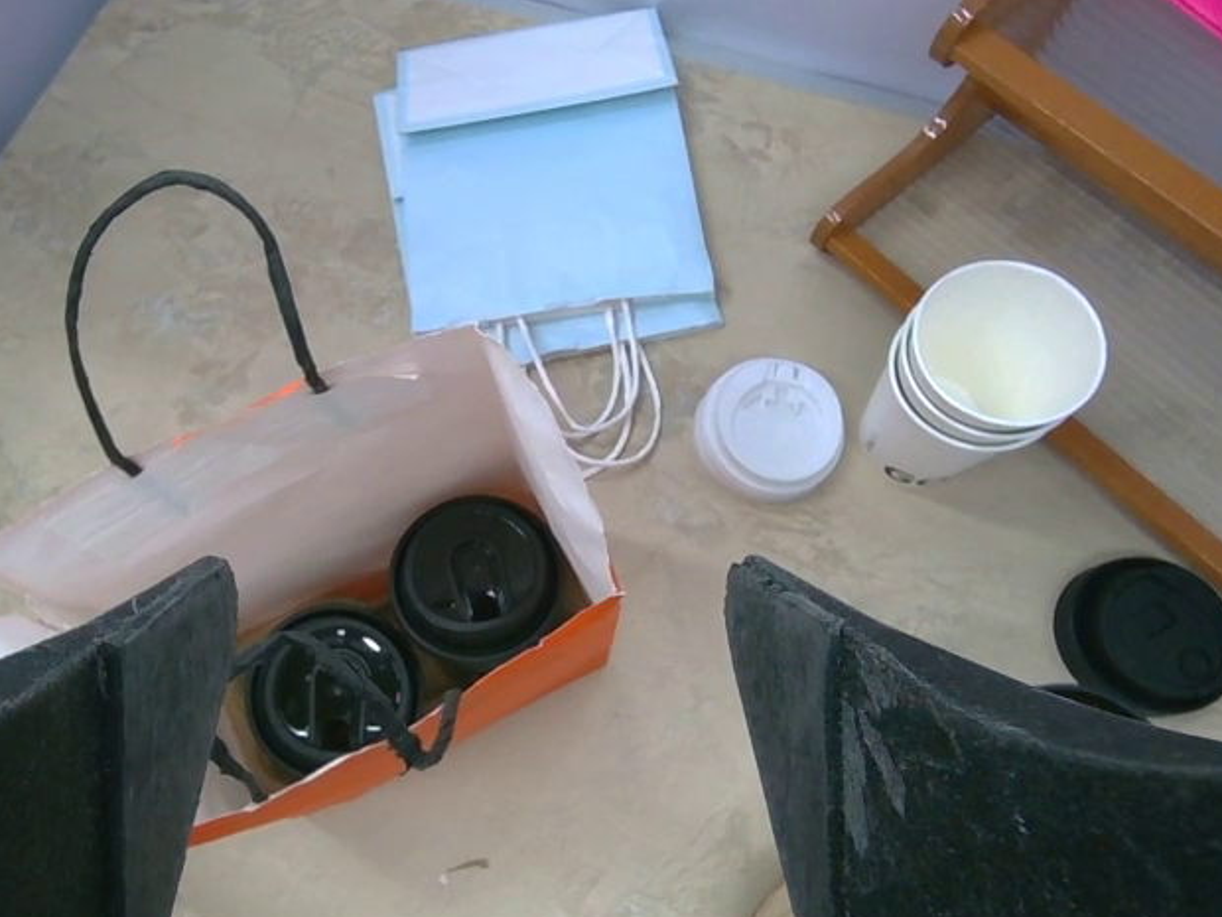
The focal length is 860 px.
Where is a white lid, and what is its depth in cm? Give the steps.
Pixel: (771, 417)
Endpoints: (696, 428), (842, 428)
Apparent size = 842 − 696 = 146 px
Real size ≈ 8.8 cm
Depth = focal length × real size ÷ apparent size = 860 × 8.8 ÷ 146 = 51.8 cm
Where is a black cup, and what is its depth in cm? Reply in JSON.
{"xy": [475, 561], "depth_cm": 42.7}
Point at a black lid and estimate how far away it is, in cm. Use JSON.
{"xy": [1144, 620], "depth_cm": 47.0}
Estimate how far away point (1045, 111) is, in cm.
42.3
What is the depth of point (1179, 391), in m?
0.529
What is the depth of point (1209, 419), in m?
0.522
